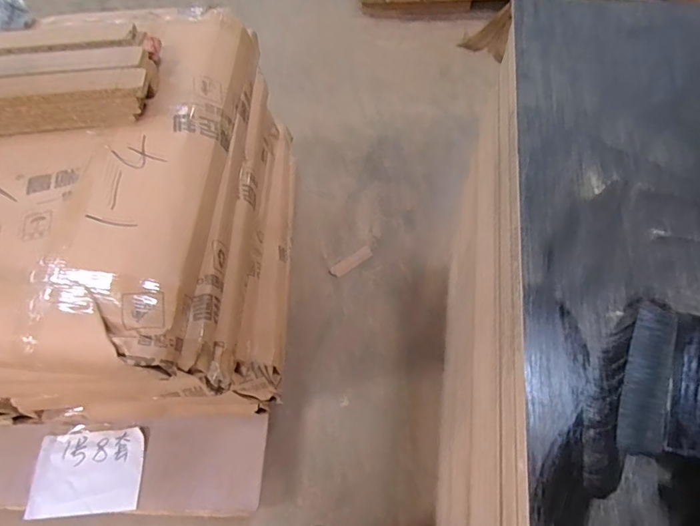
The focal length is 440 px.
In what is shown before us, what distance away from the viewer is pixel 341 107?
6.728 feet

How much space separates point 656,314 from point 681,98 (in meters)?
0.393

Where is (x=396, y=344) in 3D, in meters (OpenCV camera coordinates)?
(0.150, 0.263, 1.440)

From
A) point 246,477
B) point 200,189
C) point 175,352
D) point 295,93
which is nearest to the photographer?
point 175,352

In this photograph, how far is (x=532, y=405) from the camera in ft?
1.589

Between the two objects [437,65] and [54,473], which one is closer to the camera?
[54,473]

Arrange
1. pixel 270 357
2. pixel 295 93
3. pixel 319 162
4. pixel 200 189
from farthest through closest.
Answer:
pixel 295 93 > pixel 319 162 > pixel 270 357 > pixel 200 189

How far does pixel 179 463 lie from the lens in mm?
1187

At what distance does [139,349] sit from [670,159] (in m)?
0.804

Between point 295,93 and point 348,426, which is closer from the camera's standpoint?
point 348,426

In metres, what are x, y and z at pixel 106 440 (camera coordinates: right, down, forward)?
(-0.677, 0.491, 1.232)

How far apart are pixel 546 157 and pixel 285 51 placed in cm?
193.1

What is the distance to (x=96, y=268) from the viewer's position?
693 millimetres

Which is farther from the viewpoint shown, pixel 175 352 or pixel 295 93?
pixel 295 93

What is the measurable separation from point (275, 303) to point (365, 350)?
15.65 inches

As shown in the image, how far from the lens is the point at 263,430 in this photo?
122.4 centimetres

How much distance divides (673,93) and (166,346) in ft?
2.847

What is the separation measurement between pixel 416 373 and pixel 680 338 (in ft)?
3.093

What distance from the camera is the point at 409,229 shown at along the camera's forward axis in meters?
1.700

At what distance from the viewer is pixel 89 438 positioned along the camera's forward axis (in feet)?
4.075

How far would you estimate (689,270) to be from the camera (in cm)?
55.5

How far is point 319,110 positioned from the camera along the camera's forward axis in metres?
2.061

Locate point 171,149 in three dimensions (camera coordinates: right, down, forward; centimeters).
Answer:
(-32.1, -20.5, 79.9)
